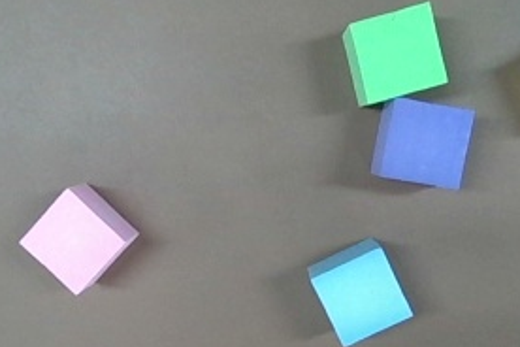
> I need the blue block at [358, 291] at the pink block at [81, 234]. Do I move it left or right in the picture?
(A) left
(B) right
A
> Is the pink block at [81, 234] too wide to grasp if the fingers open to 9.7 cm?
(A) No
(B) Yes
A
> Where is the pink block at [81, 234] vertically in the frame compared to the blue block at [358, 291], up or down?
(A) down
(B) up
B
